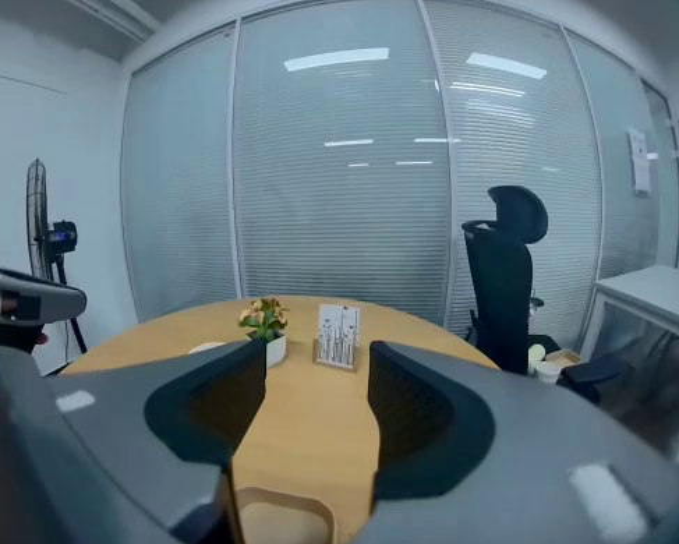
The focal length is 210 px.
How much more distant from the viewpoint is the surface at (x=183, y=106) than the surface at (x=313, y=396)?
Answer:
47.3 cm
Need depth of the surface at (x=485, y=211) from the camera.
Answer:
83.4 cm
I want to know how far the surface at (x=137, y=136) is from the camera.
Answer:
89.7 cm
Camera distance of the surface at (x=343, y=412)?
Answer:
32.2 cm
